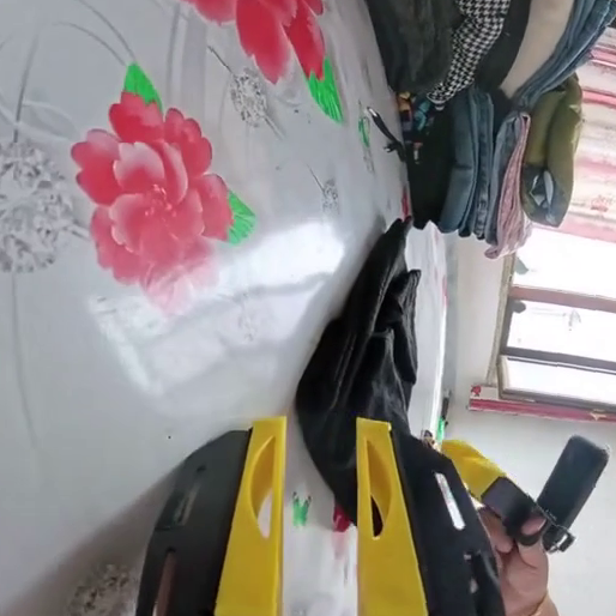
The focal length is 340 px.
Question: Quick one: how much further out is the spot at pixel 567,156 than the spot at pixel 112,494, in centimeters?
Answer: 38.7 cm

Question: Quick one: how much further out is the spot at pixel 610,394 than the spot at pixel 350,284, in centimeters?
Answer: 155.8 cm

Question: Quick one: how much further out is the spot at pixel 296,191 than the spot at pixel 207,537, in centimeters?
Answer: 13.7 cm

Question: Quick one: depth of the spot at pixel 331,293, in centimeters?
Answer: 25.0 cm

